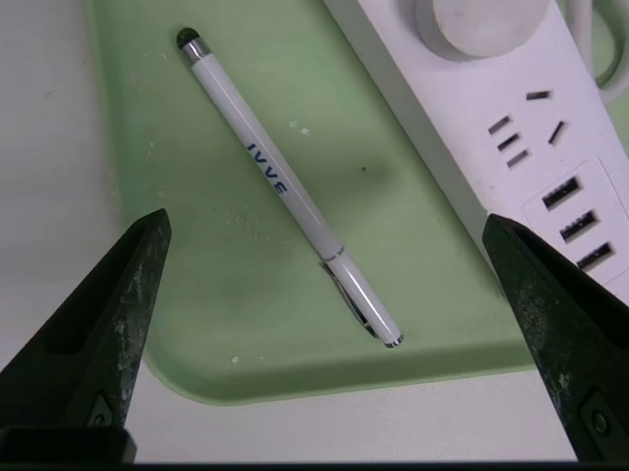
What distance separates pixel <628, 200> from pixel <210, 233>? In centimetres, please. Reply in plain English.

The real-world distance between pixel <628, 200> and pixel <210, 233> is approximately 14.6 cm.

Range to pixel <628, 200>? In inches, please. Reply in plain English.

Pixel <628, 200> sits 5.8 in from the camera.

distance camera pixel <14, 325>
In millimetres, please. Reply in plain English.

Pixel <14, 325> sits 153 mm from the camera.

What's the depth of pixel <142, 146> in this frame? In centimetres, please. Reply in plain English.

Looking through the camera, pixel <142, 146> is about 14.5 cm away.

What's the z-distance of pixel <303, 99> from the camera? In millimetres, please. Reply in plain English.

The distance from the camera to pixel <303, 99> is 151 mm.

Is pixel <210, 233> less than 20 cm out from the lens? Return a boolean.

True

